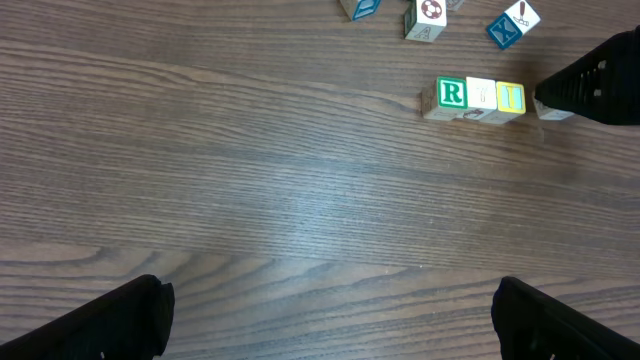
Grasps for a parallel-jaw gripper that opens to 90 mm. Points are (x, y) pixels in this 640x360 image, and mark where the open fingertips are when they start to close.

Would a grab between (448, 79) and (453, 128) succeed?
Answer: Yes

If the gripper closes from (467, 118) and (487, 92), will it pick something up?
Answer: No

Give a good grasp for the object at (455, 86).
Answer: [[464, 71], [467, 136]]

